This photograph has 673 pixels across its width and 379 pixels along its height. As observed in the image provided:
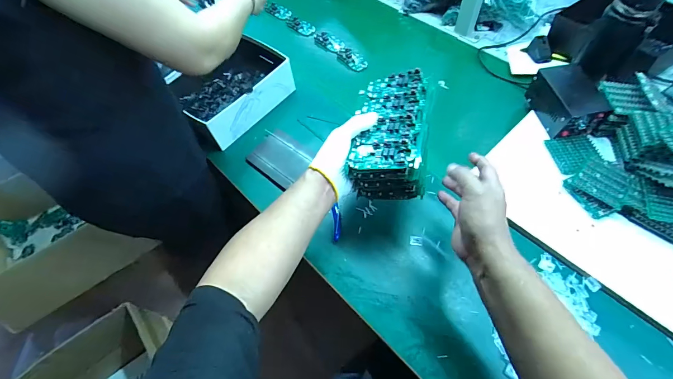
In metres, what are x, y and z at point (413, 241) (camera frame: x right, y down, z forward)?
(0.139, 0.093, 0.586)

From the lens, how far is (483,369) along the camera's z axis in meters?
0.466

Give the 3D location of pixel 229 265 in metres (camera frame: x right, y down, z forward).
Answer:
(-0.136, 0.097, 0.415)

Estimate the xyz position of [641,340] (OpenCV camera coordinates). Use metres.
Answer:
(0.443, 0.219, 0.476)

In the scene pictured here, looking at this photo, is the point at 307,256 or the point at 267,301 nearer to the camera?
the point at 267,301

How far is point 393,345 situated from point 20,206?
56.89 inches

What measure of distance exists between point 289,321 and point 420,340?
0.826 metres

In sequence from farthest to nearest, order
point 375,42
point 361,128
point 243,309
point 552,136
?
point 375,42
point 552,136
point 361,128
point 243,309

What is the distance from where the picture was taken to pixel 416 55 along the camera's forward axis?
3.170 ft

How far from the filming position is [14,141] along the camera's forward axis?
49.0cm

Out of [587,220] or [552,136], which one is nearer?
[587,220]

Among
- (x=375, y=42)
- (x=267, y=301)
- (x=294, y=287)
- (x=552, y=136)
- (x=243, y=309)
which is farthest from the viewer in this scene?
(x=294, y=287)

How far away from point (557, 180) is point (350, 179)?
1.342ft

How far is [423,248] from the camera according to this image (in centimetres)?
57.7

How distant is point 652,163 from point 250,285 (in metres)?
0.686

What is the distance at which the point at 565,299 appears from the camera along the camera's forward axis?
0.509m

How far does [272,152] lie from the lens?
2.264 ft

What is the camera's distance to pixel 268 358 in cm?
119.1

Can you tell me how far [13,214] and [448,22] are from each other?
159.7cm

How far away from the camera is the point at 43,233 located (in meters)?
1.192

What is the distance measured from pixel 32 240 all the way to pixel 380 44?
1.402m

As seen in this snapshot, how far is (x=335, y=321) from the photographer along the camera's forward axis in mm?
1185
